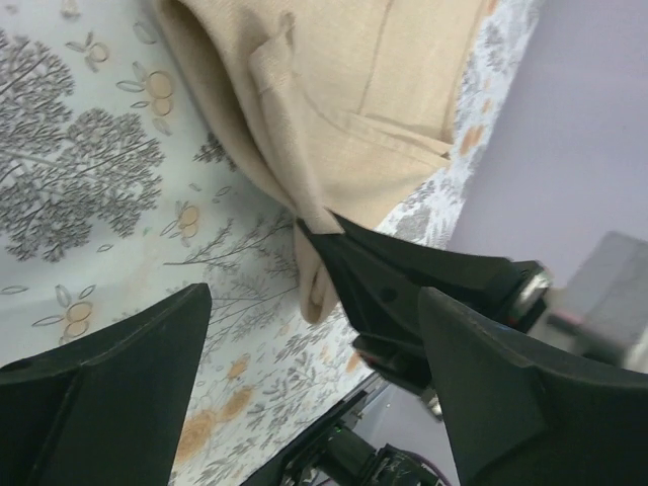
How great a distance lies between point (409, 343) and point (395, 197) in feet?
0.561

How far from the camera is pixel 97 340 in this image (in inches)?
3.52

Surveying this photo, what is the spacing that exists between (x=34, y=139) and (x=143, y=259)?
2.62 inches

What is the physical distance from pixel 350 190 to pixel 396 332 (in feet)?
0.369

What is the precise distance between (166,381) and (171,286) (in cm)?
9.4

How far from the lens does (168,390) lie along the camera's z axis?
11.0cm

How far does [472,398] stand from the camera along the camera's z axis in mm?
98

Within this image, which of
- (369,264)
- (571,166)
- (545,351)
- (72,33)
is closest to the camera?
(545,351)

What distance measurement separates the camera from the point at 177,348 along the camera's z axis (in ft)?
0.384

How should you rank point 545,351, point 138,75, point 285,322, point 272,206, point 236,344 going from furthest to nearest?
point 285,322 > point 236,344 > point 272,206 > point 138,75 > point 545,351

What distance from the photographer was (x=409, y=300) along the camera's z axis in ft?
0.597

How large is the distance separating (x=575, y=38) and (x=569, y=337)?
24.13 inches

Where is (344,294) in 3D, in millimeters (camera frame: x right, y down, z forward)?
(17, 29, 241)

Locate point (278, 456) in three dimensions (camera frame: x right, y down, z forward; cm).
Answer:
(-3.9, 22.0, 41.5)

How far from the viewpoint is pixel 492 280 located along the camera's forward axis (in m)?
0.164

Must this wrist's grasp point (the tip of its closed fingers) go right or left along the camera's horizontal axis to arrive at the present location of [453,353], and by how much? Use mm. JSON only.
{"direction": "right", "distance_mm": 40}

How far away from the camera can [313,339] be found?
36.2 cm

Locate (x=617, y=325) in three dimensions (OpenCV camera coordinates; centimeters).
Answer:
(8.1, 2.1, 10.6)

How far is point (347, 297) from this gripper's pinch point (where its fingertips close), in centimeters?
9.3

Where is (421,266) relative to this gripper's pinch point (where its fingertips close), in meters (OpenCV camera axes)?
(0.052, -0.008, 0.041)

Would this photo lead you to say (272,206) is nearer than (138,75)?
No

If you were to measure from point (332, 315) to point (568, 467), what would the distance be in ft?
1.026

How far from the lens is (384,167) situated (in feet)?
0.963

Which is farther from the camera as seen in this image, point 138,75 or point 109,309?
point 109,309

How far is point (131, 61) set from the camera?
0.137 m

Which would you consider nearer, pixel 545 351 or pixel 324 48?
pixel 545 351

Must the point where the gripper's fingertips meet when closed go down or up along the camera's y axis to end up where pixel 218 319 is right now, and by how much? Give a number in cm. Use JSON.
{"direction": "down", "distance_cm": 2.5}
